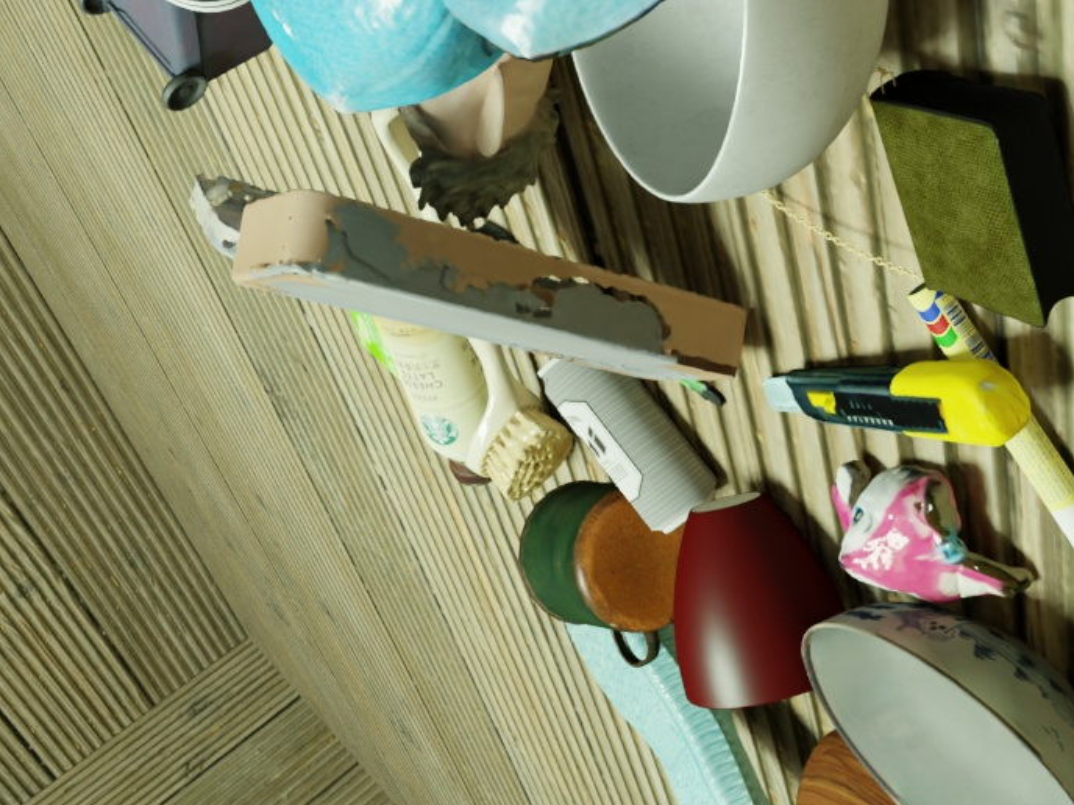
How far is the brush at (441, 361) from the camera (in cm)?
83.1
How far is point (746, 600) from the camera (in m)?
0.667
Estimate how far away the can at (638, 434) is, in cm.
74.8
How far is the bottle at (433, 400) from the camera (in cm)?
92.0
